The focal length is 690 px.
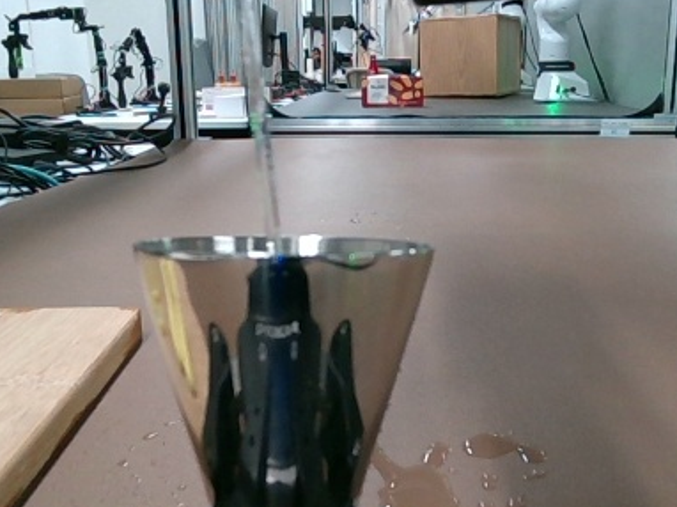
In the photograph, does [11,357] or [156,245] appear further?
[11,357]

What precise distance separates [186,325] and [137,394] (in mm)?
225

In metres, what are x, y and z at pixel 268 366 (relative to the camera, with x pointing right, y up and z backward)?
(-0.010, -0.017, -0.103)

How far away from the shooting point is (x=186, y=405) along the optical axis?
0.366 ft

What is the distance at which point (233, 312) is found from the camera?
4.06 inches

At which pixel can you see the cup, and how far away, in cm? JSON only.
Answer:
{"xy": [282, 311], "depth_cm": 10.2}

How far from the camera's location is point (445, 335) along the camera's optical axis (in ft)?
1.25

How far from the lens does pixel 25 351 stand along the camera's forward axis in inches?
12.70

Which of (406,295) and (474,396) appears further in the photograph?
(474,396)

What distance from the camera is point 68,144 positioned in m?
1.12

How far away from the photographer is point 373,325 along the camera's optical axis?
108 mm

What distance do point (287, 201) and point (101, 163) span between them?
0.50 m

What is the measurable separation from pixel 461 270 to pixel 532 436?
227 millimetres

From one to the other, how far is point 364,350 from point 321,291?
0.040 ft

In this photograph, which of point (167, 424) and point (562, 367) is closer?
point (167, 424)

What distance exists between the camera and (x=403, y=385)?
12.69 inches

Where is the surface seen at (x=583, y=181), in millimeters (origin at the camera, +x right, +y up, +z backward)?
(302, 89, -840)

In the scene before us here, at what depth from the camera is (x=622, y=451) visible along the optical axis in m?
0.27
